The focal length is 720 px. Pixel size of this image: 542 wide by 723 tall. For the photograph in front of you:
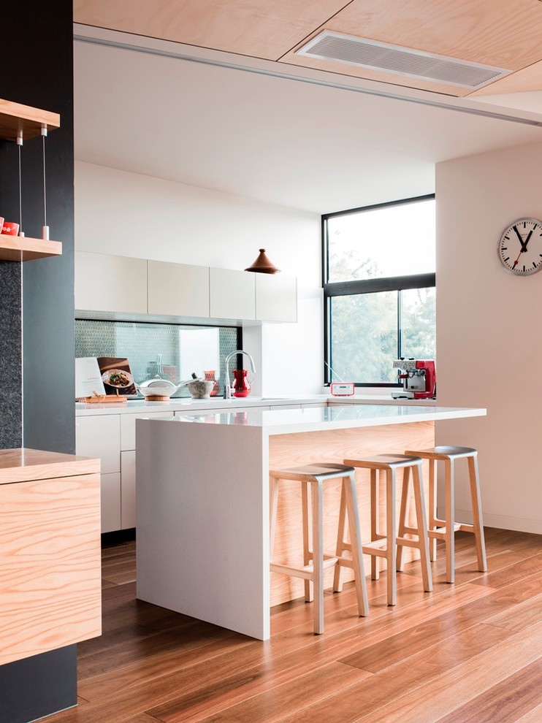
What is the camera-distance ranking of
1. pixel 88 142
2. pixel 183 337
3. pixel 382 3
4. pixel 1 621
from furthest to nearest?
pixel 183 337, pixel 88 142, pixel 382 3, pixel 1 621

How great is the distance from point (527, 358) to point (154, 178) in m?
3.03

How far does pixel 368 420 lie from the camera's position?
3281 mm

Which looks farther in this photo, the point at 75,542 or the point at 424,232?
the point at 424,232

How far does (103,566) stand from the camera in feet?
13.5

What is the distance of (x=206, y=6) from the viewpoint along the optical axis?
286cm

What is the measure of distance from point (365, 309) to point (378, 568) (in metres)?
2.96

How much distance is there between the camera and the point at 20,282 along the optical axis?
234cm

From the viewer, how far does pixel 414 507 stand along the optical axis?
4297 mm

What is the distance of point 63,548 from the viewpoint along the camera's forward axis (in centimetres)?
197

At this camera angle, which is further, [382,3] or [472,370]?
[472,370]

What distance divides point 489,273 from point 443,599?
247 centimetres

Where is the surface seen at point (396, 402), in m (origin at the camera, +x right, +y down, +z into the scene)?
(0.96, 0.31, 5.53)

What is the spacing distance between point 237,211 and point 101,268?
1.64 metres

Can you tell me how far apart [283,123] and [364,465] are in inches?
83.9

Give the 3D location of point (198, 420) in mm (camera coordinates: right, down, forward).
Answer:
(-330, 267, 3281)

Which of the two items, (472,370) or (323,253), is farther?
(323,253)

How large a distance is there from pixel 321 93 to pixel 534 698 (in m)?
2.98

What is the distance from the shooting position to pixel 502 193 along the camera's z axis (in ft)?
16.3

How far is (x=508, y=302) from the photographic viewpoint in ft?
16.1

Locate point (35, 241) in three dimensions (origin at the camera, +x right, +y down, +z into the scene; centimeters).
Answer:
(-71, -36, 218)

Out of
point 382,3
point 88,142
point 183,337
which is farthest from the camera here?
point 183,337

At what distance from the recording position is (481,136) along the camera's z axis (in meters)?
4.63
